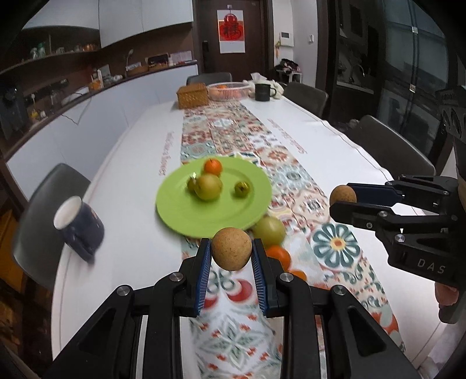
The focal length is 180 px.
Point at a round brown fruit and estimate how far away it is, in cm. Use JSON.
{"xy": [231, 254], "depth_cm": 10.6}
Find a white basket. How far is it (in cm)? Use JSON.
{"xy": [229, 90], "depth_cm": 84.4}
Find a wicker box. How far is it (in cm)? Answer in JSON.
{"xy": [193, 95], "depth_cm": 78.8}
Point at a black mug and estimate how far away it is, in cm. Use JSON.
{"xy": [264, 92], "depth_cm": 82.1}
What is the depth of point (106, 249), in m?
0.267
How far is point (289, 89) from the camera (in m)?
0.898
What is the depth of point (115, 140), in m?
1.372
